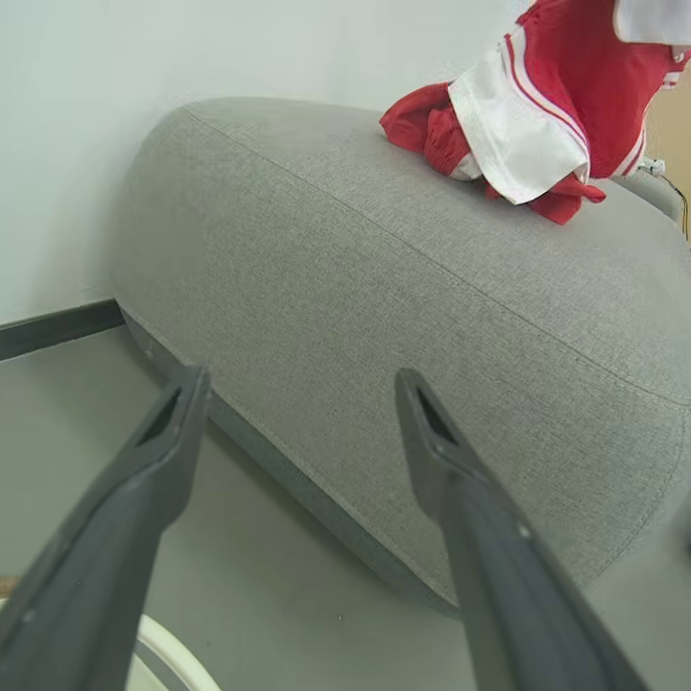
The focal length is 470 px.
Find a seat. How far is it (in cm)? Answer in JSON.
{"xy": [448, 289], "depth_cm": 32.1}
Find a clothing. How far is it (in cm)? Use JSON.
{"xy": [543, 96], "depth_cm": 34.1}
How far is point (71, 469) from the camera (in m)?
0.457
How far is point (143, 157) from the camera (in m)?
0.440
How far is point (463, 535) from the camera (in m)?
0.078
